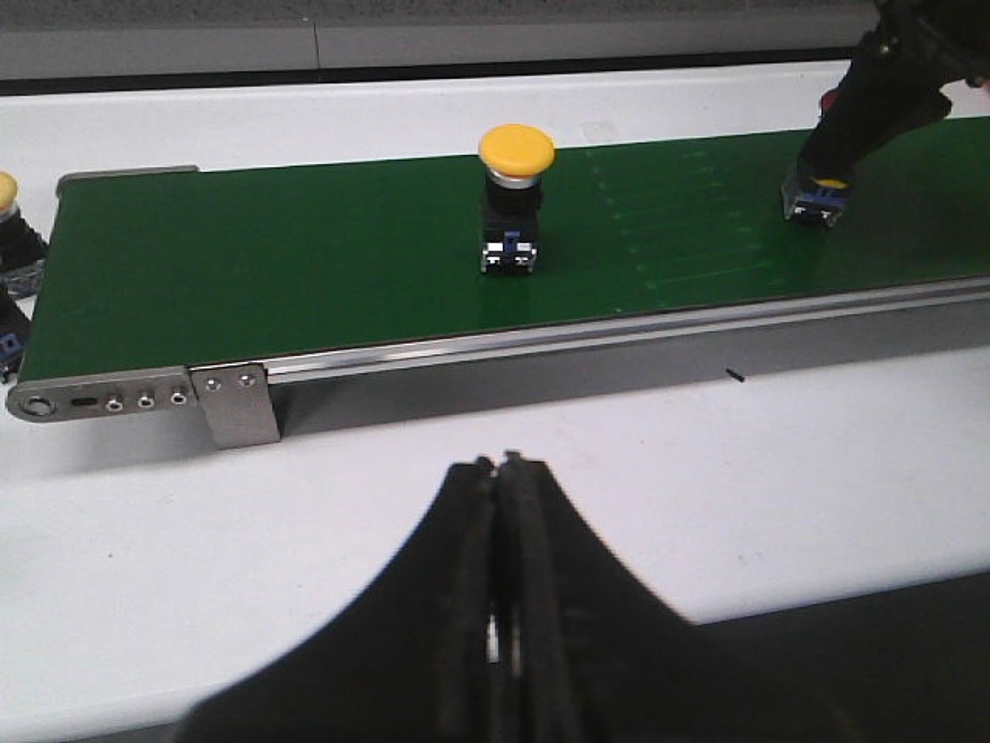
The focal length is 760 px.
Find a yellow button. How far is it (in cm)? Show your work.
Position in the image: (517, 150)
Opposite edges: (478, 150), (554, 150)
Span in the image = 554 - 478 = 76 px
Actual span ≈ 3.7 cm
Depth = focal length · actual span / span in the image = 760 · 3.7 / 76 = 37.0 cm
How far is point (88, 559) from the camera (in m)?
0.37
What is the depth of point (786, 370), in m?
0.48
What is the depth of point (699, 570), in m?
0.39
